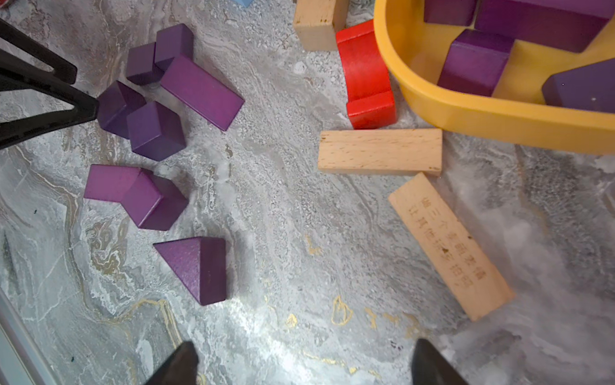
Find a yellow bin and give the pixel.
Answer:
[476,124]

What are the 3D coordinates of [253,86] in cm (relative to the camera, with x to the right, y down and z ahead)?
(-4.4, -8.0, 24.5)

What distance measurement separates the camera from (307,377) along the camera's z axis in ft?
0.640

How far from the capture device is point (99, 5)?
32.4cm

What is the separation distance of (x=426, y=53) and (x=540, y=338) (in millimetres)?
167

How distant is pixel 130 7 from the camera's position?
30.8 centimetres

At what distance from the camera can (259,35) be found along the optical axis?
0.252 metres

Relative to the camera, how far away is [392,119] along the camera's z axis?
195 millimetres

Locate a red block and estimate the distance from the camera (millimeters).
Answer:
[365, 72], 204 millimeters

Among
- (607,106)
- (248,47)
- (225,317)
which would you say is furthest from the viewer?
(248,47)

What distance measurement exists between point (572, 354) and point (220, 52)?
300 millimetres

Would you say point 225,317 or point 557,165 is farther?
point 225,317

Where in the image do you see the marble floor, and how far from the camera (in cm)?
(335, 248), 20.3 cm

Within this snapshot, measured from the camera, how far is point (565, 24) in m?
0.163

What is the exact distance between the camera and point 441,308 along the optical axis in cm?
17.9

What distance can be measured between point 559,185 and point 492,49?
7.9cm

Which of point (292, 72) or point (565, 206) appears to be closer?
point (565, 206)

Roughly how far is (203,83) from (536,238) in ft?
0.800

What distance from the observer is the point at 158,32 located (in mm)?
269

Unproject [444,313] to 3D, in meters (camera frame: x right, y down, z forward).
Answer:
(0.078, 0.064, 0.179)
